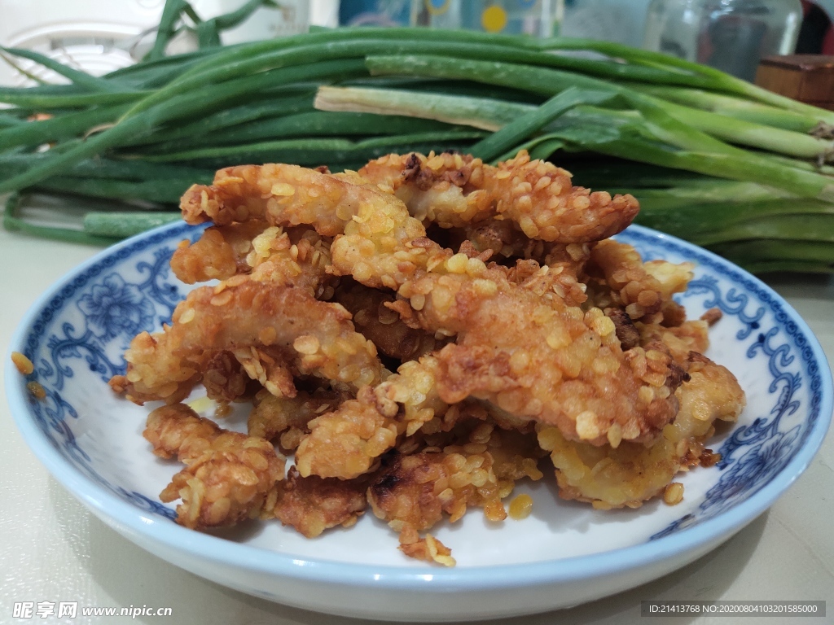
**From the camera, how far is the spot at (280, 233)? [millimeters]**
Maybe 210mm.

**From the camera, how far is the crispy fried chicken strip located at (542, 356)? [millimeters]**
Maybe 172mm.

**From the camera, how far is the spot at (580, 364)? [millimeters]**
Maybe 173mm.

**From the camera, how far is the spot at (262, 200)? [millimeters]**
Maybe 213mm.

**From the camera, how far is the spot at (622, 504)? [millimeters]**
Maybe 183mm.

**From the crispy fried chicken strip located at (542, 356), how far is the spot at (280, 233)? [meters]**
About 0.079m, straight-line.

